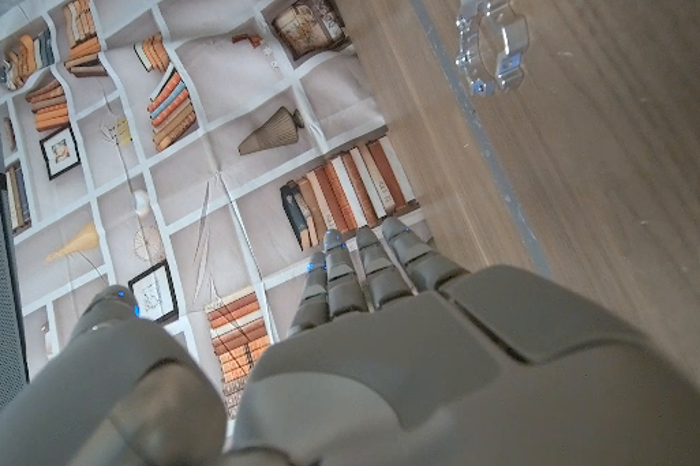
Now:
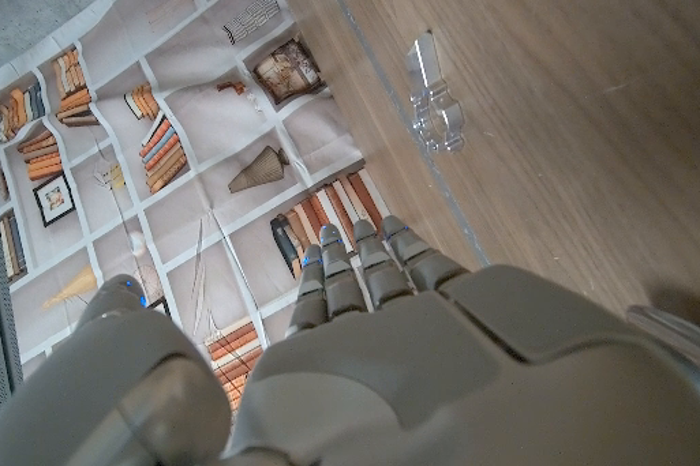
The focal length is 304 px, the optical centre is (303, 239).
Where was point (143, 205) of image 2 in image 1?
[149, 162]
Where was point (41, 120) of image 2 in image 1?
[50, 69]
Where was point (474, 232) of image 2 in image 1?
[518, 198]
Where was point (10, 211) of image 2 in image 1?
[16, 162]
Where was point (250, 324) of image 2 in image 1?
[252, 295]
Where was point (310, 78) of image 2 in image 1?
[333, 33]
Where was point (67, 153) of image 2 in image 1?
[74, 104]
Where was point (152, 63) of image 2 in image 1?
[164, 11]
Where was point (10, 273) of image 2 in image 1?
[15, 225]
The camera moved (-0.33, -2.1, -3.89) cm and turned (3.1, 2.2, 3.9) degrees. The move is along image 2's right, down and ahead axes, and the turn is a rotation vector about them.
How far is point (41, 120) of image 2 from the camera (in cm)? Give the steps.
Match in image 1: (50, 69)
Lens distortion: small, but non-square pixels can throw off triangulation
Depth by eye ≈ 79.6 cm
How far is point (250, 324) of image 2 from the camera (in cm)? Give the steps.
Match in image 1: (252, 295)
Lens distortion: small
Without the rotation = (252, 295) rotated by (-3.1, -2.2, -3.9) degrees = (244, 316)
Parallax in y = 316 - 324 = -8 px, too small to triangulate
Depth by eye ≈ 57.0 cm
